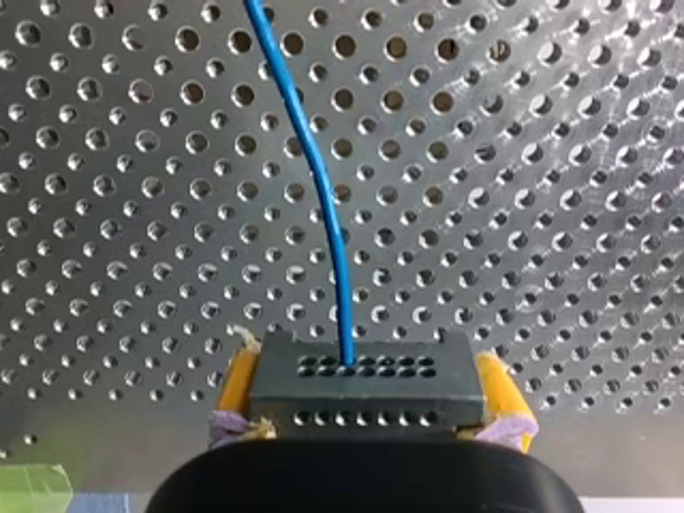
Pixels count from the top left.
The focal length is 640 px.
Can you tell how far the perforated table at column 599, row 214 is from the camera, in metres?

0.283 metres

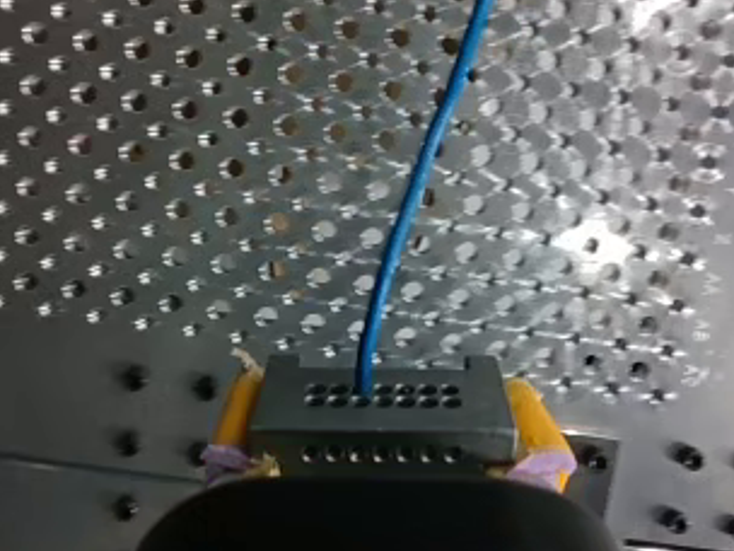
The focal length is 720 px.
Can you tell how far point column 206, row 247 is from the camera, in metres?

0.301 metres

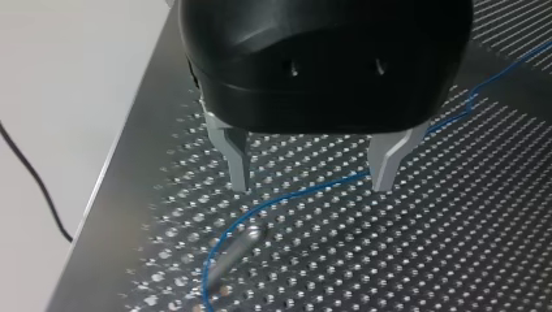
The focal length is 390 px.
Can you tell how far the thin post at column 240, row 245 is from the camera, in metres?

0.233 metres

